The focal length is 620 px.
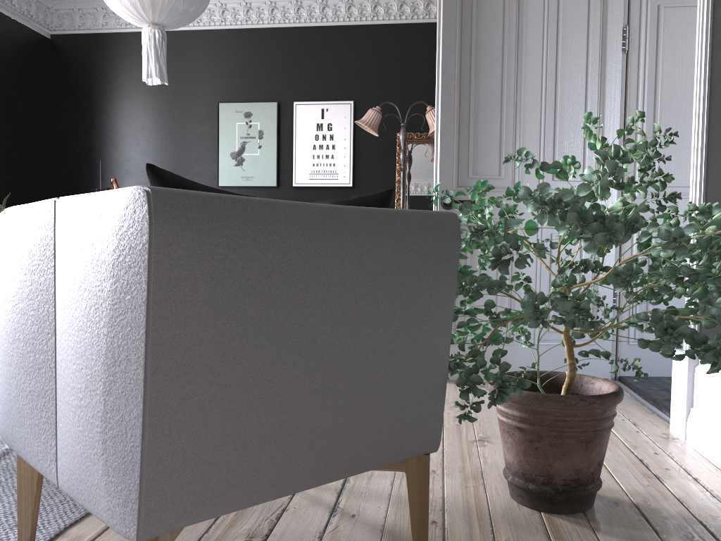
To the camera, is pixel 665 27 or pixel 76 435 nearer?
pixel 76 435

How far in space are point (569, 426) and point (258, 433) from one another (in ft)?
3.13

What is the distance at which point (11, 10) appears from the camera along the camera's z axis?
7464 millimetres

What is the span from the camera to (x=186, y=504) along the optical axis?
994 millimetres

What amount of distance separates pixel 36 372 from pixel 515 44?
3.06 meters

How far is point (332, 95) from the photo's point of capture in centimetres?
780

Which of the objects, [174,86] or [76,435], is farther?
[174,86]

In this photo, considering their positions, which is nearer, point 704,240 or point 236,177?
point 704,240

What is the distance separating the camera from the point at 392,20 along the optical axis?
25.0ft

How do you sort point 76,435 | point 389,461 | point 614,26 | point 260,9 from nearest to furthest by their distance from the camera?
point 76,435 < point 389,461 < point 614,26 < point 260,9

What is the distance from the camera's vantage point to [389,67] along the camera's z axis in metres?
7.70

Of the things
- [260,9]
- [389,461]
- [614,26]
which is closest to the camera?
[389,461]

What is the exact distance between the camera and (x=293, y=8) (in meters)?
7.74

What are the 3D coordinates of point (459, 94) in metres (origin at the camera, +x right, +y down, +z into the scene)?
(0.54, -1.03, 3.42)

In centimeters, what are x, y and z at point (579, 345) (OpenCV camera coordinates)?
(61, 17, 173)

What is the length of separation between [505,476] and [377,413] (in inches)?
29.8

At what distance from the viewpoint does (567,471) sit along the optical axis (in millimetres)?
1686

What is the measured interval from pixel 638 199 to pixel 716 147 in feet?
4.32

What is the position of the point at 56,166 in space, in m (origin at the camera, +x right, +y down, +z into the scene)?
(-4.05, -1.55, 8.33)

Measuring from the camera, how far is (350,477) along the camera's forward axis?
197cm

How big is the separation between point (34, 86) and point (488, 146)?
6.86 meters

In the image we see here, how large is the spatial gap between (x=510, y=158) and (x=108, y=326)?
3.47ft

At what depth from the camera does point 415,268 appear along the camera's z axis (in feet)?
4.12
